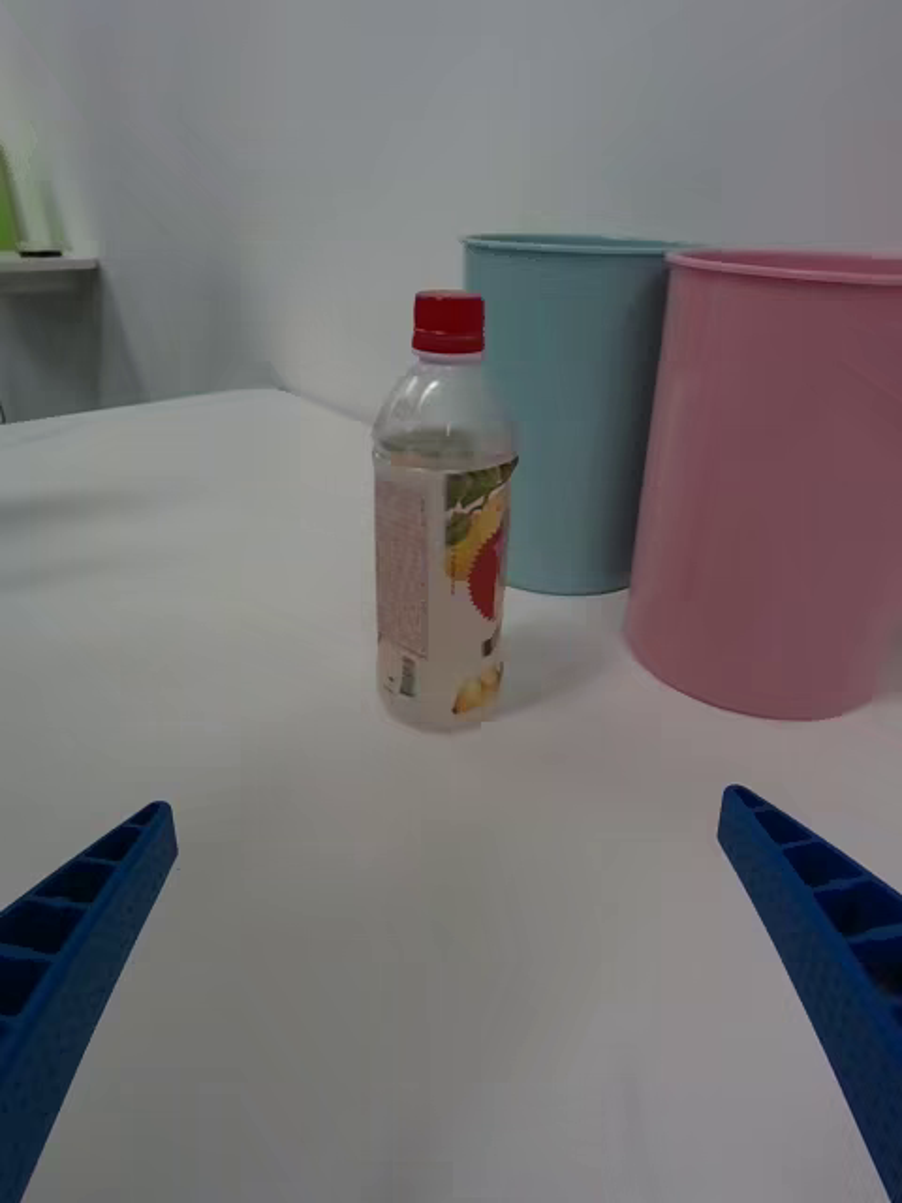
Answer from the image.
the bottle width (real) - 62mm
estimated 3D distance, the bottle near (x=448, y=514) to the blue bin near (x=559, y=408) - 163mm
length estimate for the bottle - 207mm
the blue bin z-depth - 451mm
